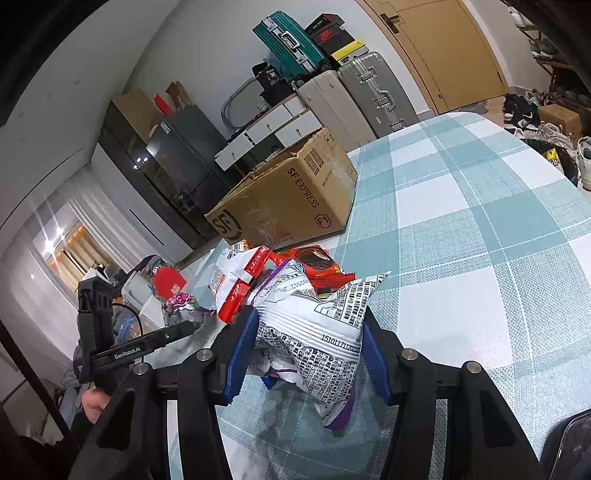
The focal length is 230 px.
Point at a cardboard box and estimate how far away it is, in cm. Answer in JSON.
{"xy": [298, 197], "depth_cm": 27.8}
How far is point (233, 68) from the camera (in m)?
1.755
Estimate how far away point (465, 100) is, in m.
1.496
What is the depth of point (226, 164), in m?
2.137
